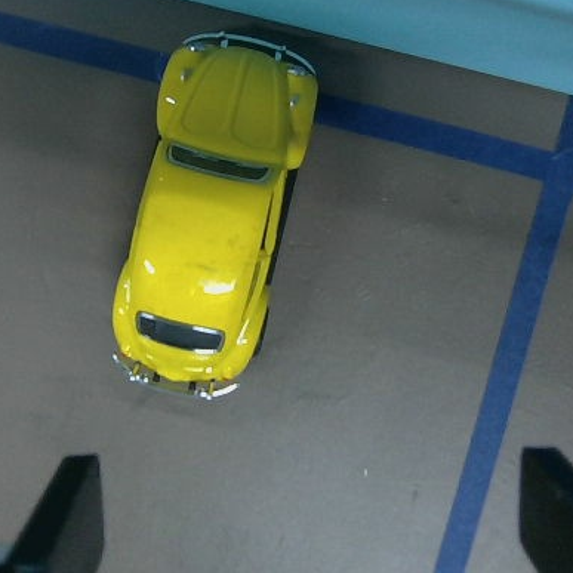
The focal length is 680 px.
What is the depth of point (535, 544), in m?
0.138
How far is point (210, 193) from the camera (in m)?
0.191
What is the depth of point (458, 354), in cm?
22.9
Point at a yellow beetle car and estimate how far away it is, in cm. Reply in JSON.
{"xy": [237, 99], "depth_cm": 20.2}
